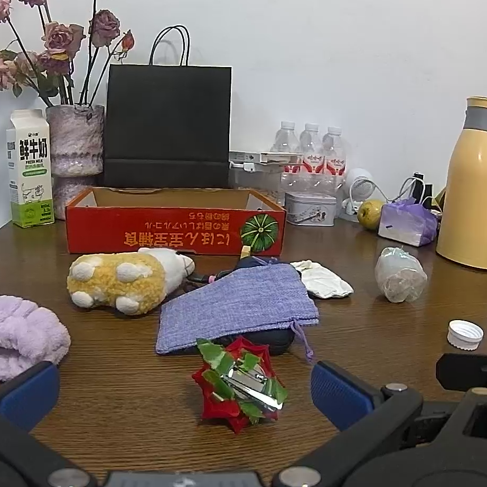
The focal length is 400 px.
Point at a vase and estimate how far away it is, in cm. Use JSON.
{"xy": [74, 125], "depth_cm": 72.3}
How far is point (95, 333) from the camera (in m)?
0.352
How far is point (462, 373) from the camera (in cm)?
15.1
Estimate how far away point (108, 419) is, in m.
0.243
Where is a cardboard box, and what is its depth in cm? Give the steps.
Pixel: (106, 221)
Opposite edges: (66, 220), (284, 223)
Span in the image = √((284 − 66)² + (223 − 220)²) = 218 px
Actual span ≈ 32.2 cm
Depth = focal length × actual span ÷ span in the image = 400 × 32.2 ÷ 218 = 59.1 cm
